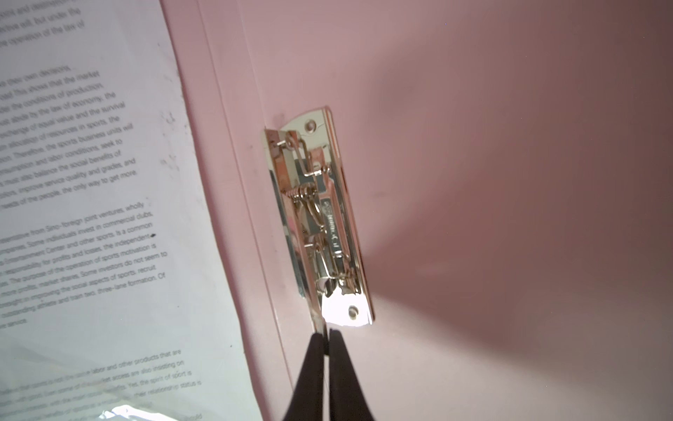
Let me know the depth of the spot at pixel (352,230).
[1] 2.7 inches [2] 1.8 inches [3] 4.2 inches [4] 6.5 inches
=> 3
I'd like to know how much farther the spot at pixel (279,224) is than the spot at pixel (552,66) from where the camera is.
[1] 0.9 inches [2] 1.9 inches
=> 2
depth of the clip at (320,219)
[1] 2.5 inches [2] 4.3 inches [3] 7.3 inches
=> 2
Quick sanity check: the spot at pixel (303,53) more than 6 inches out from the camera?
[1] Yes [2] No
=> 2
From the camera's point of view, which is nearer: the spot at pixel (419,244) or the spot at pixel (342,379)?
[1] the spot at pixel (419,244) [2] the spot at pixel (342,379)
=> 2
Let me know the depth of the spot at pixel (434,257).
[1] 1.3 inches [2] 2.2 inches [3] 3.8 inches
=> 3
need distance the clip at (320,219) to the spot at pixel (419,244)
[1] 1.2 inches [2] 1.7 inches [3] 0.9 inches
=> 2
